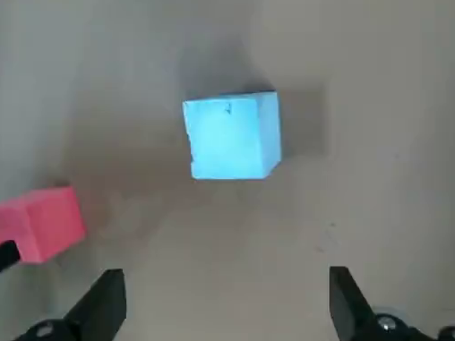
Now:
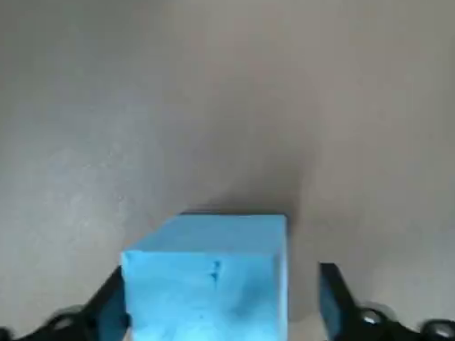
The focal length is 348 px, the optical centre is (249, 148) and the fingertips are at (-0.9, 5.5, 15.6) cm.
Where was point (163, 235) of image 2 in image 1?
[204, 99]
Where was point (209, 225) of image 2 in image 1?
[230, 96]
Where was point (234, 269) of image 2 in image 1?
[238, 107]
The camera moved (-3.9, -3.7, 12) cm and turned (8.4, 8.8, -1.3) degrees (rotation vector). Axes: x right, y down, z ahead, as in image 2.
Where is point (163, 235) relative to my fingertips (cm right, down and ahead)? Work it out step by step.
Match in image 1: (204, 99)
Lens distortion: small
Without the rotation = (204, 99) rotated by (-8.4, -8.8, 1.3) degrees = (149, 148)
Shift in y = 148 - 235 = -87 px
Pixels from centre = 148 - 148 = 0 px
Depth = (focal length * move down - pixels from centre * move ahead) / shift = (348 * (-3.7) - 0 * 12) / (-87) = (-1287.6 - 0) / (-87) = -1287.6 / (-87) = 14.8 cm
Right of the camera = (x - centre x) * depth / focal length = (163 - 249) * 14.8 / 348 = -3.7 cm
Down from the camera = (y - centre y) * depth / focal length = (235 - 148) * 14.8 / 348 = 3.7 cm
Offset = (right, down, depth) - fingertips = (-3.7, 3.7, 14.8) - (-0.9, 5.5, 15.6) = (-2.8, -1.8, -0.8) cm
If I closed now, would that point be between the fingertips? no
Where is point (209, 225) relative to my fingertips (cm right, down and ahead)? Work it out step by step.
Match in image 1: (230, 96)
Lens distortion: small
Without the rotation = (230, 96) rotated by (-8.4, -8.8, 1.3) degrees = (177, 146)
Shift in y = 146 - 225 = -79 px
Pixels from centre = 146 - 148 = -2 px
Depth = (focal length * move down - pixels from centre * move ahead) / shift = (348 * (-3.7) - (-2) * 12) / (-79) = (-1287.6 - (-24)) / (-79) = -1263.6 / (-79) = 16.0 cm
Right of the camera = (x - centre x) * depth / focal length = (209 - 249) * 16.0 / 348 = -1.8 cm
Down from the camera = (y - centre y) * depth / focal length = (225 - 148) * 16.0 / 348 = 3.5 cm
Offset = (right, down, depth) - fingertips = (-1.8, 3.5, 16.0) - (-0.9, 5.5, 15.6) = (-0.9, -2.0, 0.4) cm
If I closed now, would that point be between the fingertips? no
